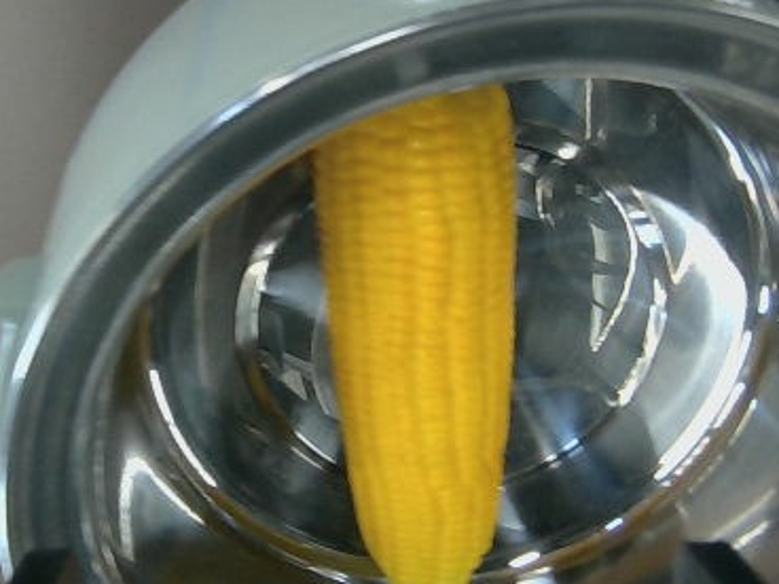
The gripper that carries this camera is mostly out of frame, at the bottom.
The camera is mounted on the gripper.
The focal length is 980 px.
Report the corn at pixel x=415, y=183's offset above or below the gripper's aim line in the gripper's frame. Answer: 5.8cm up
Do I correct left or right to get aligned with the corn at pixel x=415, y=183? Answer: Right
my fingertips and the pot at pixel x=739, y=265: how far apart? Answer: Roughly 16.4cm
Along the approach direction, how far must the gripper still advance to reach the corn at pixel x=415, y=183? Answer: Roughly 7.0cm
